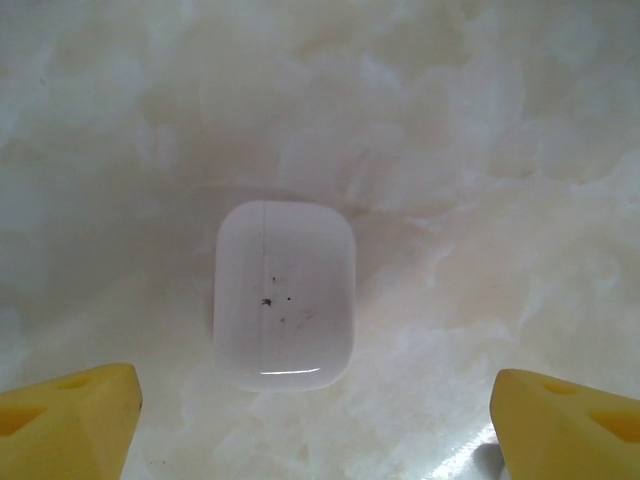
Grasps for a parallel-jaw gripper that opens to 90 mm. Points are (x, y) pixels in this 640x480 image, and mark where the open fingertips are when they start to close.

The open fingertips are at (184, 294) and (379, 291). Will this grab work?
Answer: Yes

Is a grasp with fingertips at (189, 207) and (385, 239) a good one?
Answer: Yes

